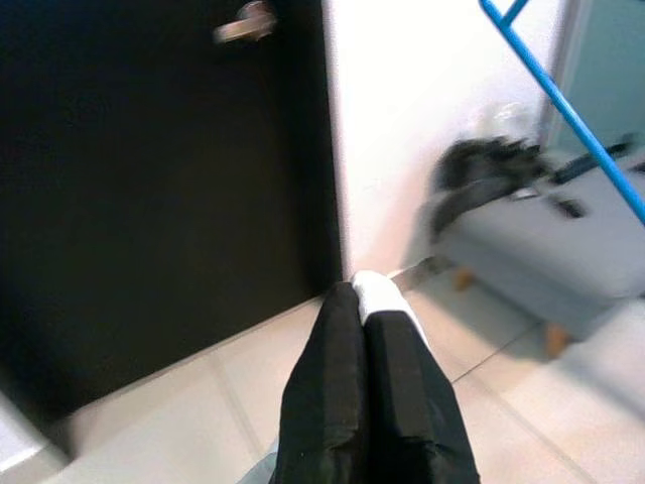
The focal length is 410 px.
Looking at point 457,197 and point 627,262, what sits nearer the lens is point 627,262.
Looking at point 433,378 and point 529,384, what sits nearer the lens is point 433,378.
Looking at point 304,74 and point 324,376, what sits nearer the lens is point 324,376.
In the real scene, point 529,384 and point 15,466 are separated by 1.159 meters, point to point.
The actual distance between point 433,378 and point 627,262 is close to 0.985 meters.
